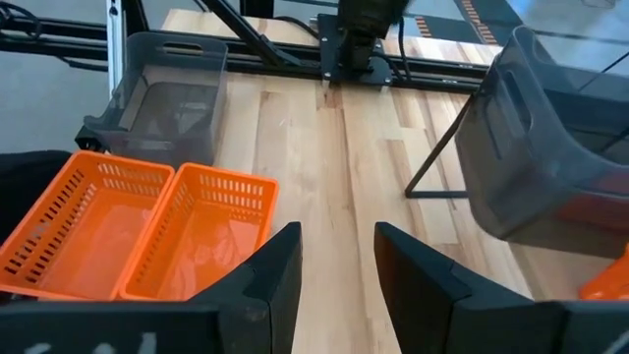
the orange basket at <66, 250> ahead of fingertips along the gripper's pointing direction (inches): 7.7
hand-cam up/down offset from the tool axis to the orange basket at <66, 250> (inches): 5.4 down
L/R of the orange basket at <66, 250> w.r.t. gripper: left
